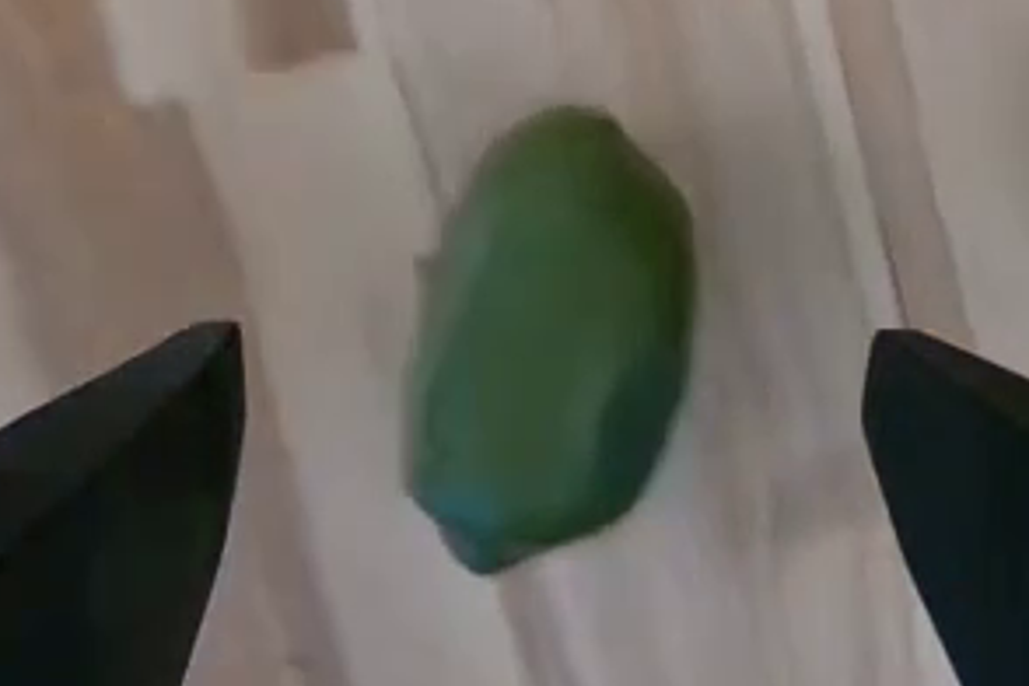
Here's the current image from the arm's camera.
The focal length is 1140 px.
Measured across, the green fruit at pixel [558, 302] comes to 43 mm.
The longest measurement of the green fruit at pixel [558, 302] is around 73 mm.
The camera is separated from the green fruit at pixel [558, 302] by 175 mm.
